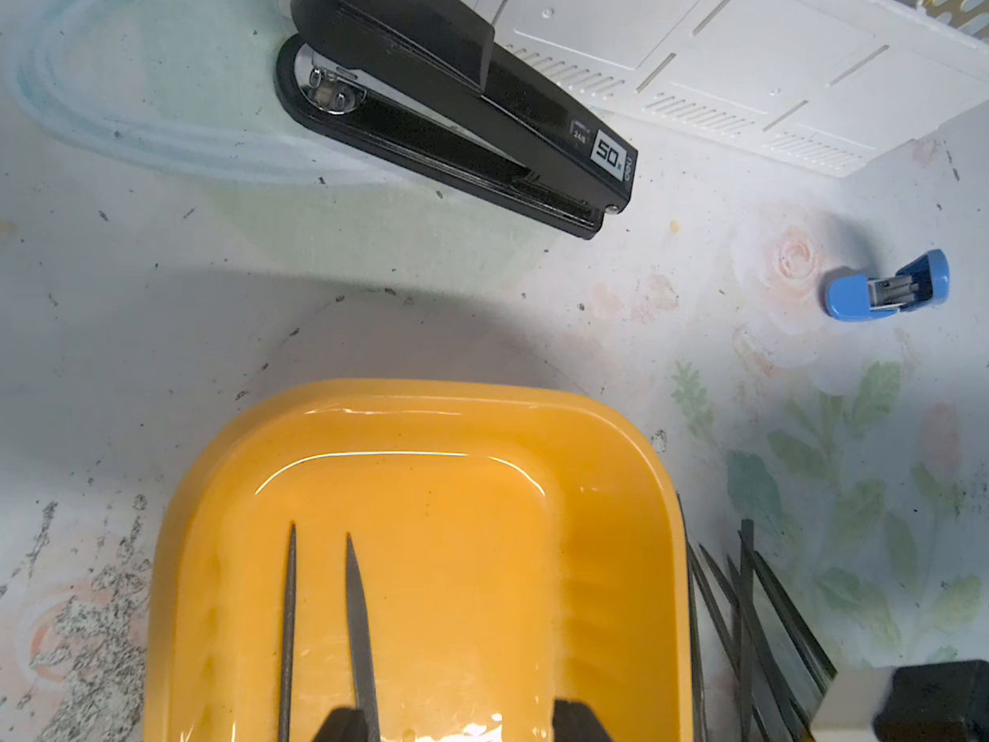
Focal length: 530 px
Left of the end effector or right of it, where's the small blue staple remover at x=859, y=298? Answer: Confirmed: right.
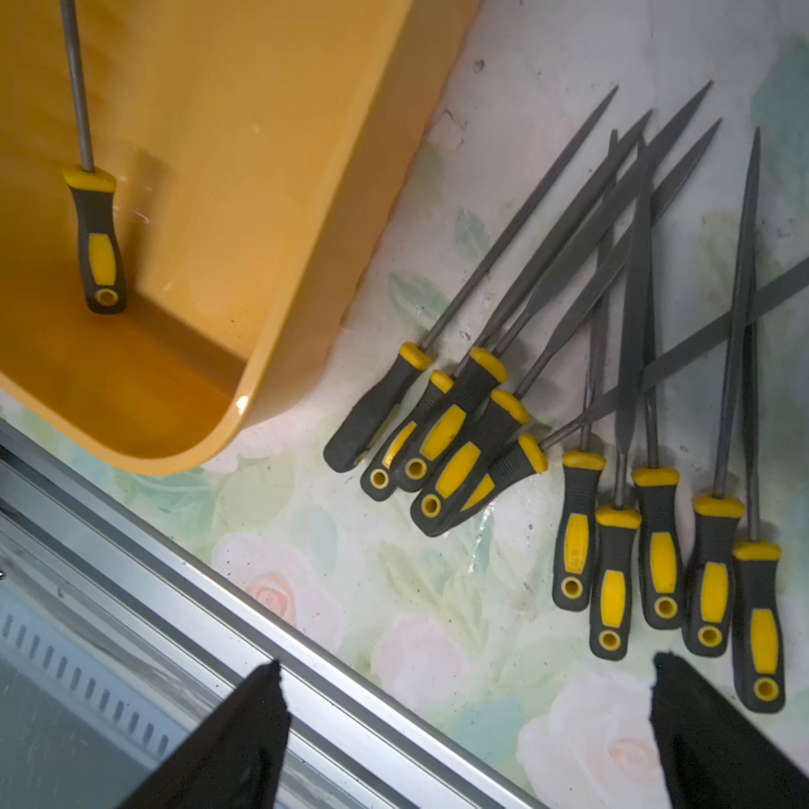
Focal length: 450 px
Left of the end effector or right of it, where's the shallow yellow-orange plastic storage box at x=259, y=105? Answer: Confirmed: left.
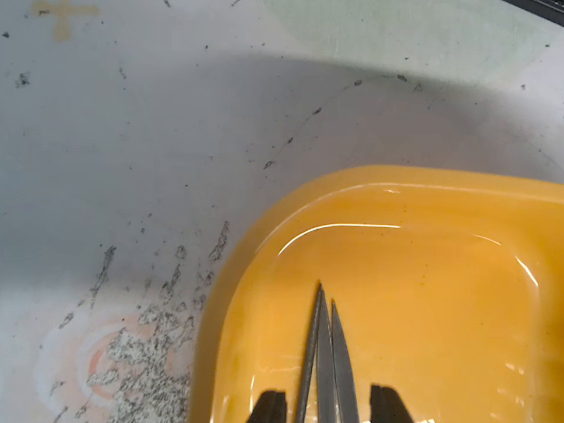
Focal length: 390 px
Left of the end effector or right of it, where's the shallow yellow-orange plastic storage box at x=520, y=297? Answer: Confirmed: right.
